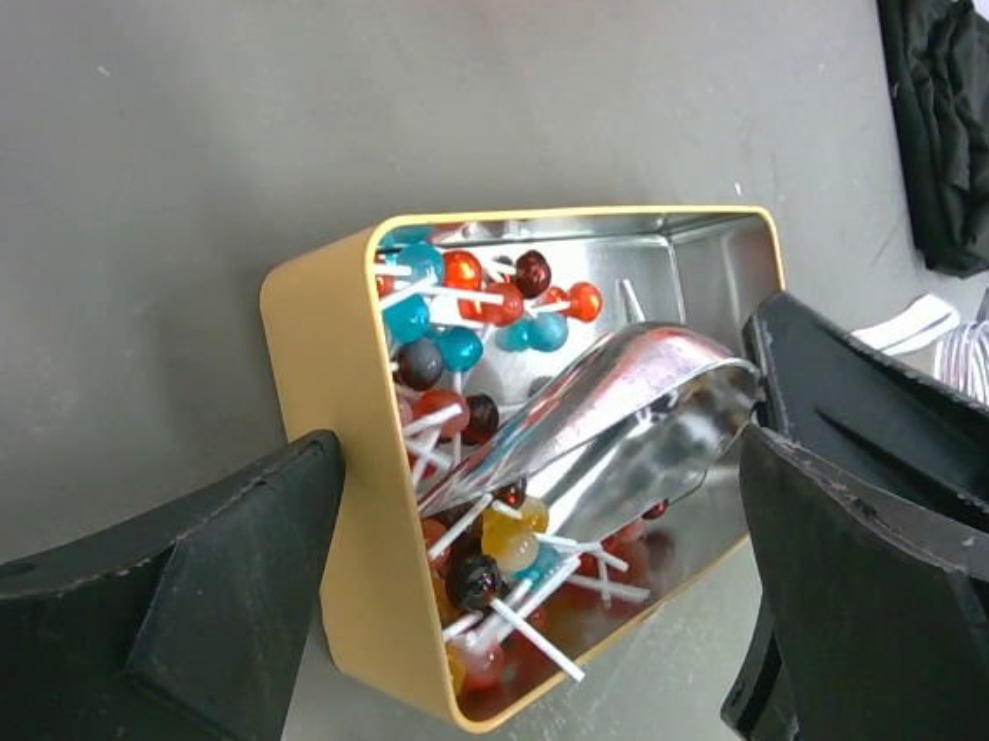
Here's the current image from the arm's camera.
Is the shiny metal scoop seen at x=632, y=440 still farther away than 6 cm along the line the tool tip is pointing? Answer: no
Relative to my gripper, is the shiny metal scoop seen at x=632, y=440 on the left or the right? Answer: right
